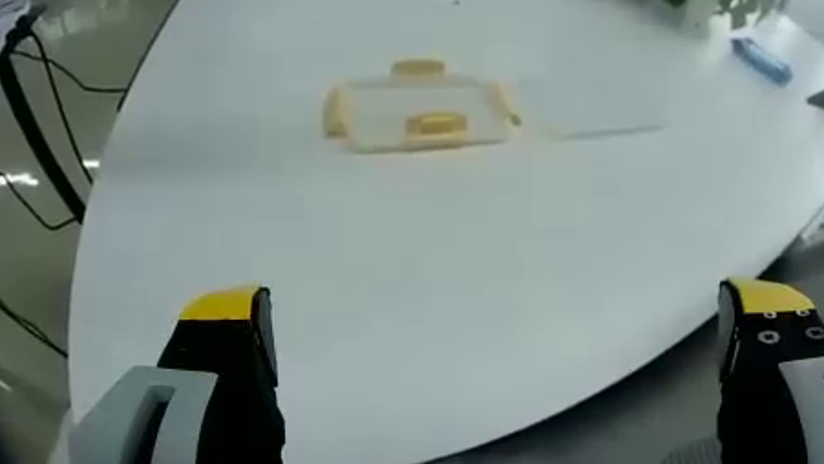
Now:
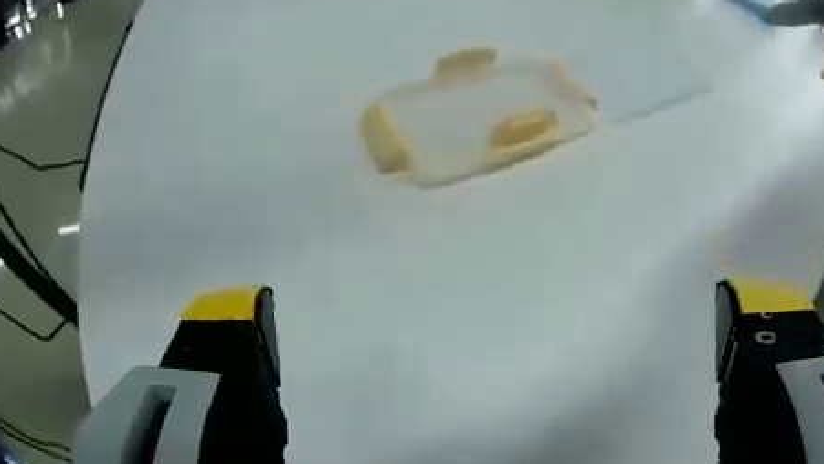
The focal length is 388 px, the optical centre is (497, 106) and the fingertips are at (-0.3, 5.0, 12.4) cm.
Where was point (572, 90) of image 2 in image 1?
[501, 106]
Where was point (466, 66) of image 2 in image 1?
[418, 72]
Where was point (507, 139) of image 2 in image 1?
[419, 130]
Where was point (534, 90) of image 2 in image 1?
[472, 101]
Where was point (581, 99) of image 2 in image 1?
[505, 114]
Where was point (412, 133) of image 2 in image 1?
[353, 113]
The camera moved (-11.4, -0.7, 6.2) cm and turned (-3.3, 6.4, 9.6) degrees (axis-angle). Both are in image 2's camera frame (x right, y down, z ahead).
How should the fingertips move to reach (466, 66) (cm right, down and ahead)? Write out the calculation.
Same point in image 1: (418, 72)
Lens distortion: small
With the camera's turn undone = (418, 72) rotated by (3.3, -6.4, -9.6) degrees = (364, 66)
Parallax in x = 364 − 466 = -102 px
Pixels from centre = 364 − 497 = -133 px
Depth = (focal length × move right − pixels from centre × move ahead) ÷ parallax = (388 × (-11.4) − (-133) × 6.2) ÷ (-102) = (-4423.2 − (-824.6)) ÷ (-102) = -3598.6 ÷ (-102) = 35.3 cm
Right of the camera = (x − centre x) × depth ÷ focal length = (466 − 497) × 35.3 ÷ 388 = -2.8 cm
Down from the camera = (y − centre y) × depth ÷ focal length = (66 − 106) × 35.3 ÷ 388 = -3.6 cm
From the fingertips = (right, down, depth) − fingertips = (-2.8, -3.6, 35.3) − (-0.3, 5.0, 12.4) = (-2.5, -8.6, 22.9) cm
Would the fingertips close on that exact spot? no
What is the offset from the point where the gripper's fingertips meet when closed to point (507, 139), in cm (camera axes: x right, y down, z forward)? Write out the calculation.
Same point in image 1: (419, 130)
Lens distortion: small
With the camera's turn undone = (419, 130) rotated by (3.3, -6.4, -9.6) degrees = (377, 125)
Parallax in x = 377 − 507 = -130 px
Pixels from centre = 377 − 497 = -120 px
Depth = (focal length × move right − pixels from centre × move ahead) ÷ parallax = (388 × (-11.4) − (-120) × 6.2) ÷ (-130) = (-4423.2 − (-744)) ÷ (-130) = -3679.2 ÷ (-130) = 28.3 cm
Right of the camera = (x − centre x) × depth ÷ focal length = (507 − 497) × 28.3 ÷ 388 = 0.7 cm
Down from the camera = (y − centre y) × depth ÷ focal length = (139 − 106) × 28.3 ÷ 388 = 2.4 cm
From the fingertips = (right, down, depth) − fingertips = (0.7, 2.4, 28.3) − (-0.3, 5.0, 12.4) = (1.0, -2.6, 15.9) cm
Would the fingertips close on that exact spot? no
